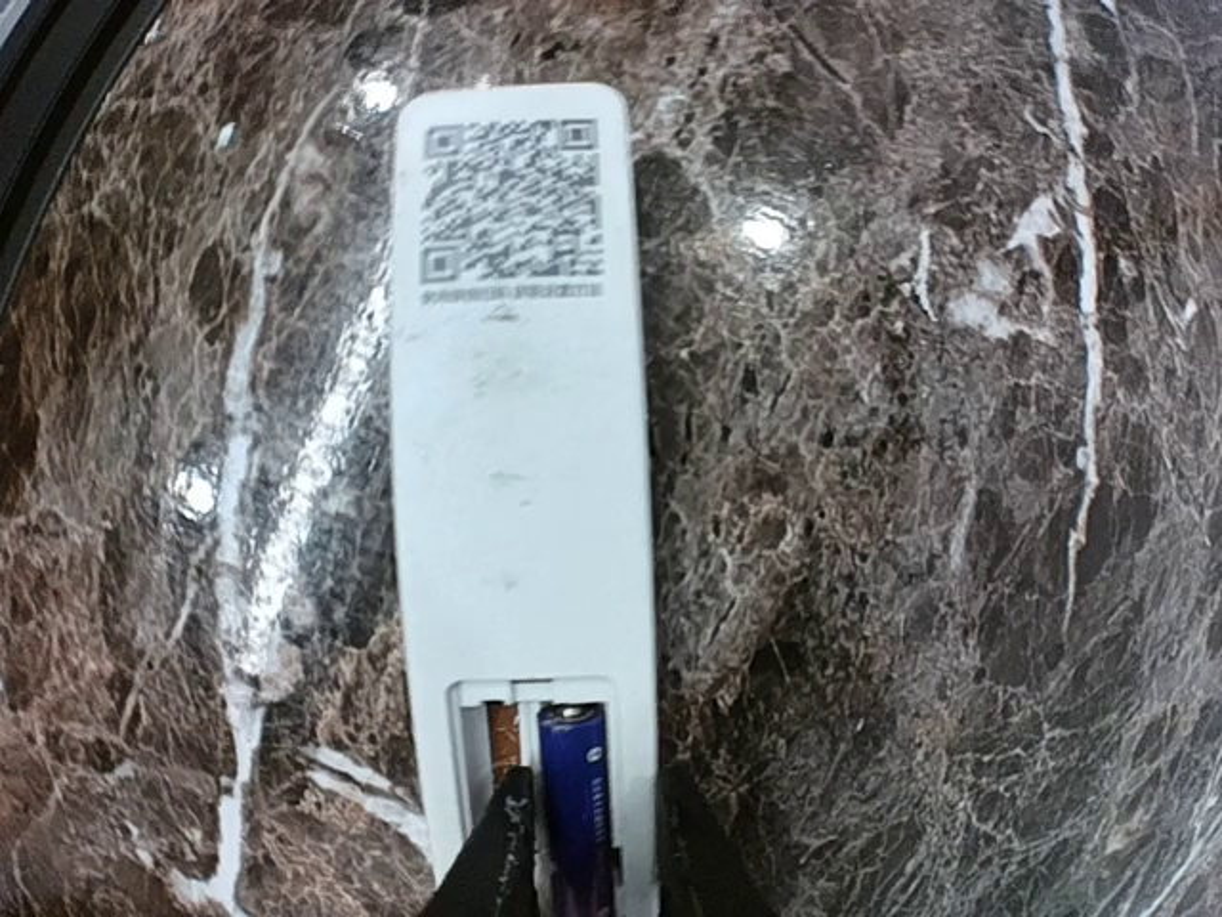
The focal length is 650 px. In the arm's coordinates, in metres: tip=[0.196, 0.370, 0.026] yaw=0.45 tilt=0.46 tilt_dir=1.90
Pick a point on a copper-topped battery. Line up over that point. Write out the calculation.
Copper-topped battery: at (503, 715)
Going straight down, the gripper lands at: (595, 792)
Error right in the picture ≈ -0.013 m
Error up in the picture ≈ 0.014 m
Picture right, in the arm's axes = (cos(yaw), sin(yaw)) = (cos(0.45), sin(0.45)) = (0.900, 0.435)
Picture up, in the arm's axes = (-sin(yaw), cos(yaw)) = (-0.435, 0.900)
Move = error right × picture right + error up × picture up = -0.013 × (0.900, 0.435) + 0.014 × (-0.435, 0.900) = (-0.018, 0.007) m
Goal = tip + move = (0.196, 0.370) + (-0.018, 0.007) = (0.178, 0.377) m
Distance to move = √((-0.018)² + 0.007²) = 0.019 m
Lined up before the move (within 0.02 m)? 0.019 < 0.02, so yes
